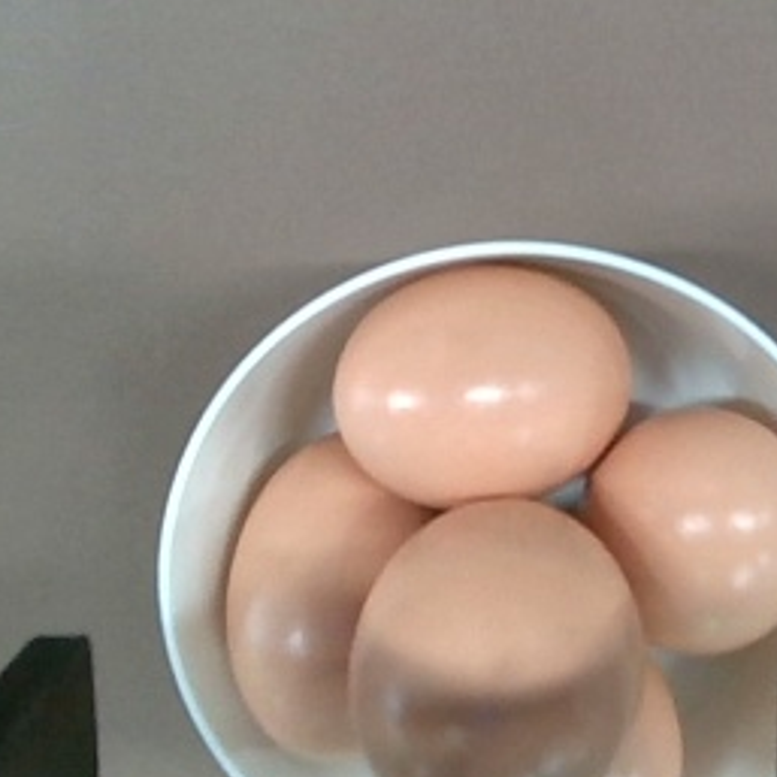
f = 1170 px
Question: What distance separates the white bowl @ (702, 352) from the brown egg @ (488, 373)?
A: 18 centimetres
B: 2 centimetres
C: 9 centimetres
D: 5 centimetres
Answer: D: 5 centimetres

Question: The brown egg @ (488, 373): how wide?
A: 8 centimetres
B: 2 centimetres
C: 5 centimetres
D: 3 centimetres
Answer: C: 5 centimetres

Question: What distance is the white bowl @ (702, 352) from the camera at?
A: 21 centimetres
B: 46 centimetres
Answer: A: 21 centimetres

